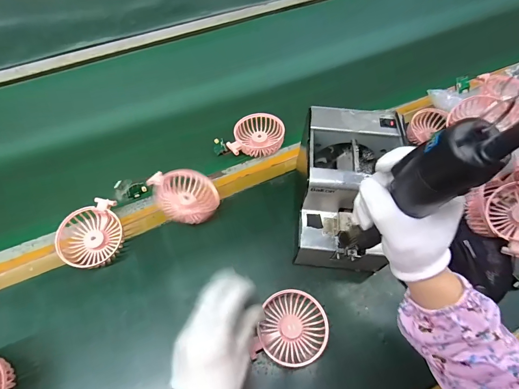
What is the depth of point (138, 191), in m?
0.521
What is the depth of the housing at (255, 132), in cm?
56.8
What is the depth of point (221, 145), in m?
0.570
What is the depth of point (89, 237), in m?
0.453
